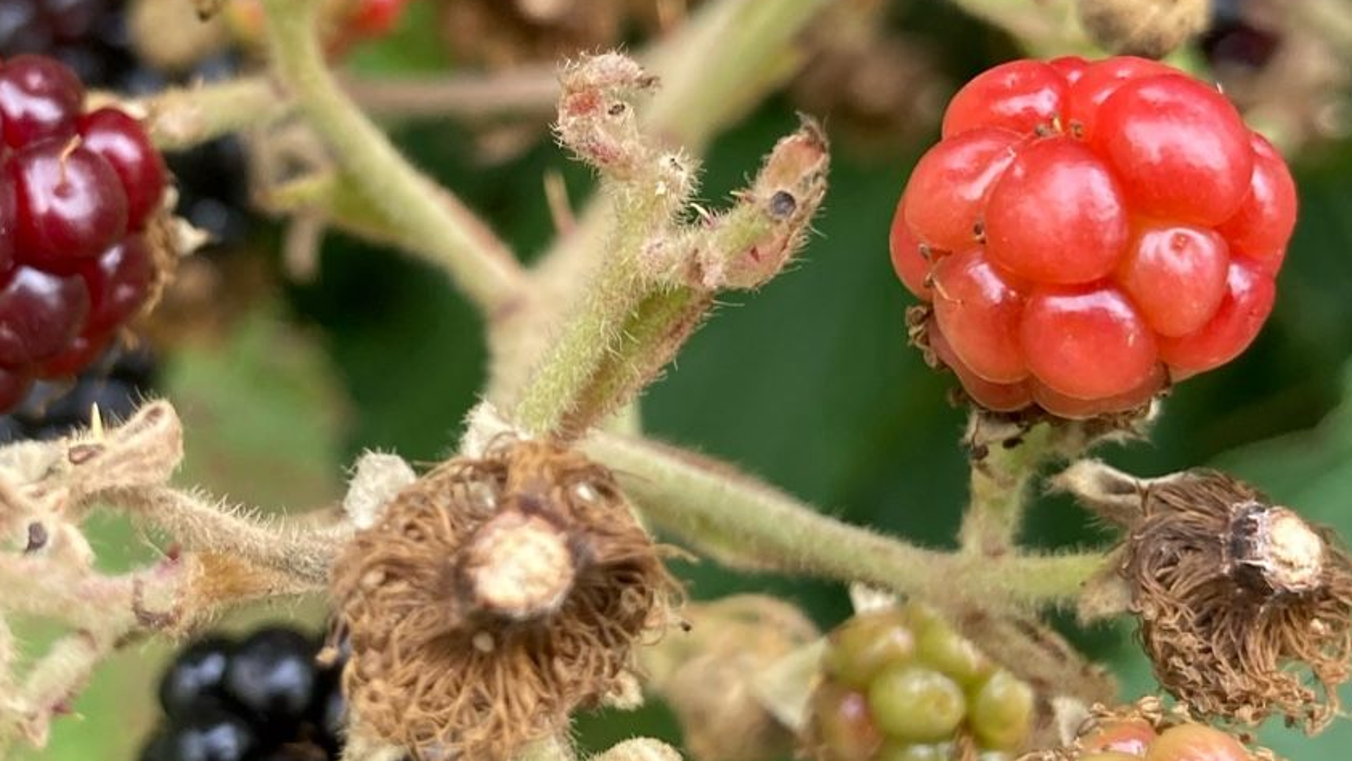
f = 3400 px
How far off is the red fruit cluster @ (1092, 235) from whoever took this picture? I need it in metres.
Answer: 0.140 metres, roughly.
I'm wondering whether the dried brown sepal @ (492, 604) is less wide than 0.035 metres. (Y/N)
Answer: Y.
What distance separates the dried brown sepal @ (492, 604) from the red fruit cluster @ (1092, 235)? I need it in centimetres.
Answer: Best guess: 3.0 centimetres.
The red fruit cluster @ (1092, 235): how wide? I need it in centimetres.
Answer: 1.7 centimetres
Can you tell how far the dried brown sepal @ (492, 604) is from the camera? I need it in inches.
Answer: 5.3 inches.
